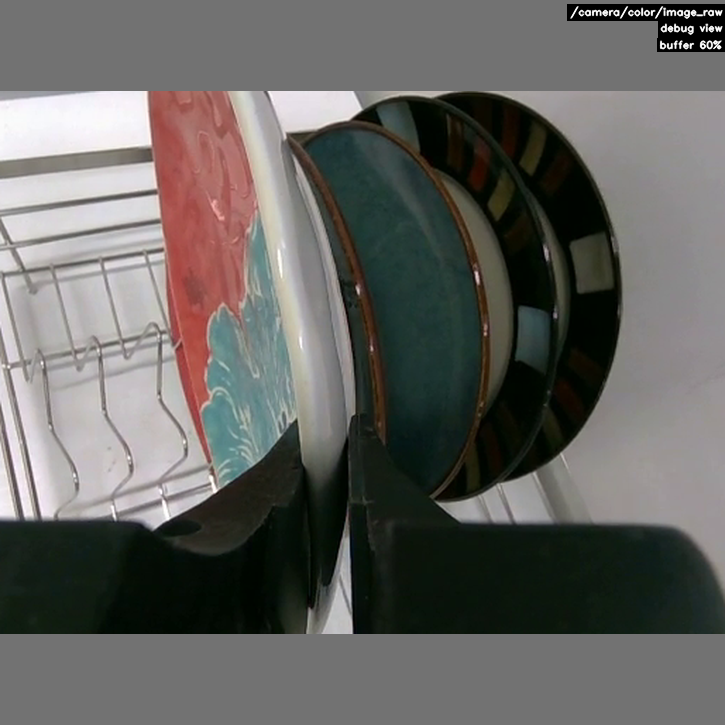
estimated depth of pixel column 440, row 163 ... 11 inches
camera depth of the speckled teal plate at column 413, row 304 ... 9 inches
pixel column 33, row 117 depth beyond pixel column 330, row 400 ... 12 inches
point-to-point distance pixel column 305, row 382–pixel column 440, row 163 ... 8 inches
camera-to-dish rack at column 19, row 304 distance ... 15 inches
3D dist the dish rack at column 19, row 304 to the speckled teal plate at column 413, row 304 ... 12 inches
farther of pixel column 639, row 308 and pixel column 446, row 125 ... Pixel column 639, row 308
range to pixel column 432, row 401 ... 9 inches
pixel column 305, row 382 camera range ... 4 inches
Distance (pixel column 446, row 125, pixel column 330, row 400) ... 8 inches
